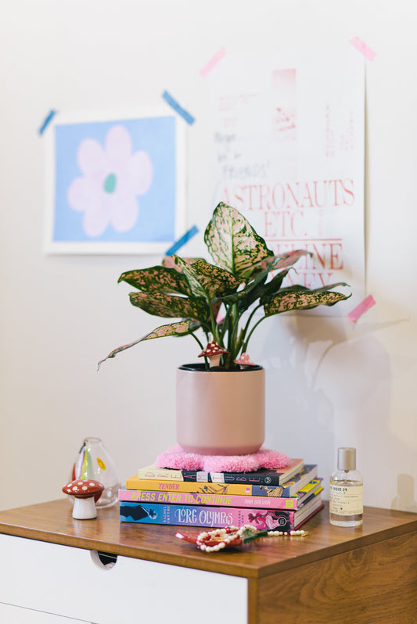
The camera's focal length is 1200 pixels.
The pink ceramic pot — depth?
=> Estimated at 1.60 metres.
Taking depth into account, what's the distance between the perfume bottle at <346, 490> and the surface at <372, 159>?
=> 0.48 metres
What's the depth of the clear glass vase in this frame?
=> Looks like 1.72 metres.
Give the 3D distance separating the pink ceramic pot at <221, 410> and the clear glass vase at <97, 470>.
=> Roughly 0.24 metres.
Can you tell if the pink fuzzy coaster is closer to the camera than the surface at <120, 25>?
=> yes
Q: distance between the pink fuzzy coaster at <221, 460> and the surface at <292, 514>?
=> Best guess: 0.13 metres.
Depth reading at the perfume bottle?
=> That's 1.56 metres.
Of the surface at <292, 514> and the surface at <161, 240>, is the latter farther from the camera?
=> yes
